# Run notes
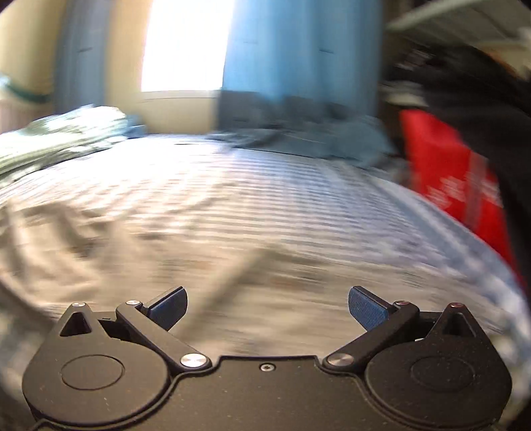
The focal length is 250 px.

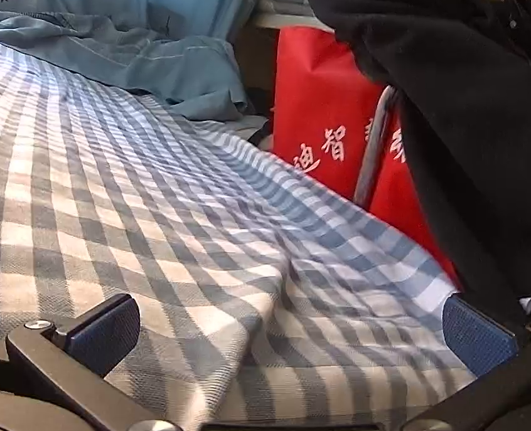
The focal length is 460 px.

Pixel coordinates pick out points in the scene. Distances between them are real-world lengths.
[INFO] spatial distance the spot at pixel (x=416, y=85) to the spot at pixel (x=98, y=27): 47.4 inches
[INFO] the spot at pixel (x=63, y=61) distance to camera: 40.4 inches
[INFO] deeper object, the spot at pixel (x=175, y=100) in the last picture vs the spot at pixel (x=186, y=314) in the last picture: The spot at pixel (x=175, y=100) in the last picture
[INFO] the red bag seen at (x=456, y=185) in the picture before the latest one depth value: 15.6 inches
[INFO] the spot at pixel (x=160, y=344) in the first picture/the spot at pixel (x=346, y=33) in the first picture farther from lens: The spot at pixel (x=346, y=33) in the first picture
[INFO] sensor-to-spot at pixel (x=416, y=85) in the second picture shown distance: 16.6 inches
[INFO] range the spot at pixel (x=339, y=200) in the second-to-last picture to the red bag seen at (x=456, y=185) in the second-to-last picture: 10.3 inches
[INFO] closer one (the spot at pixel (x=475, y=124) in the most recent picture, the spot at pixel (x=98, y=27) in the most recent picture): The spot at pixel (x=475, y=124) in the most recent picture
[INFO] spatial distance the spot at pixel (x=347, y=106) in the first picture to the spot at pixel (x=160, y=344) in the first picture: 59.6 inches
